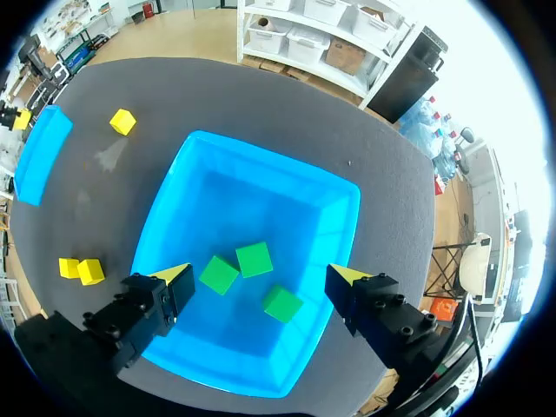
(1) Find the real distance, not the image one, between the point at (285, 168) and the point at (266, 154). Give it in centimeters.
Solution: 2.0 centimeters
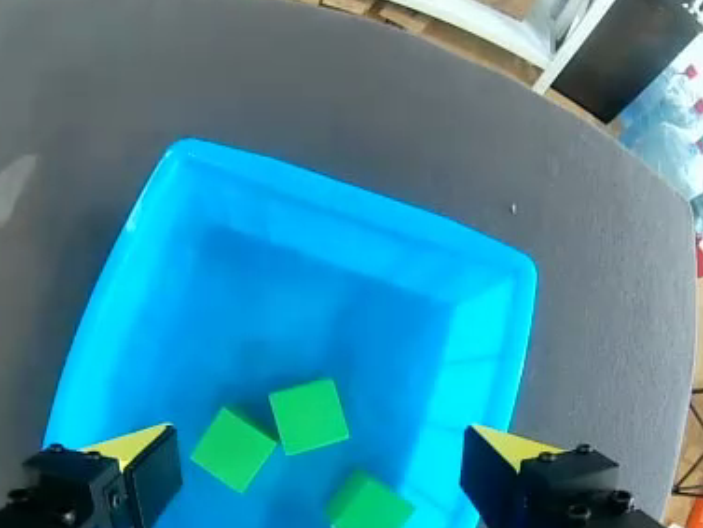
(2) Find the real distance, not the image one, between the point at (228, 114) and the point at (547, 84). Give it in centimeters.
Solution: 141.4 centimeters
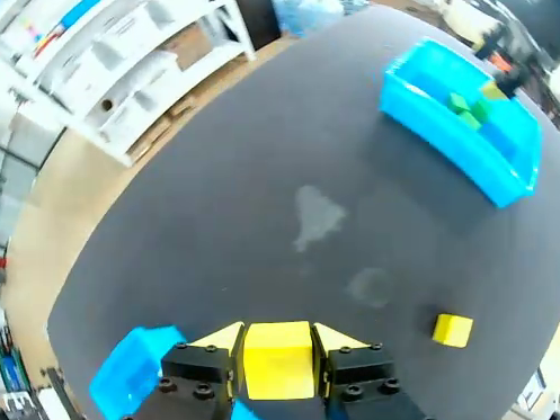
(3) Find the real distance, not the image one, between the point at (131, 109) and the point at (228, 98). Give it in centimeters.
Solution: 114.6 centimeters
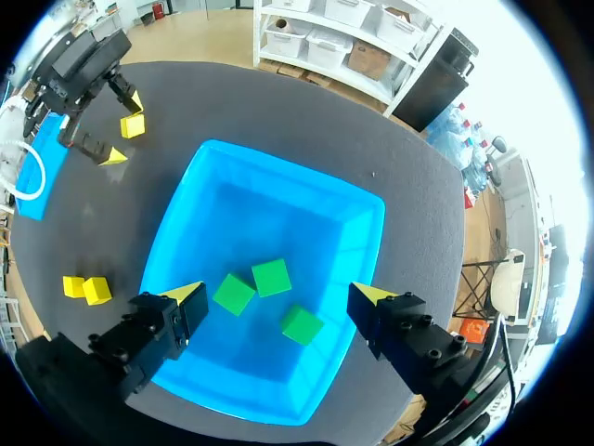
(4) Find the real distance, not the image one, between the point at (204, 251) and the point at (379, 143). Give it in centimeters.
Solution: 27.5 centimeters
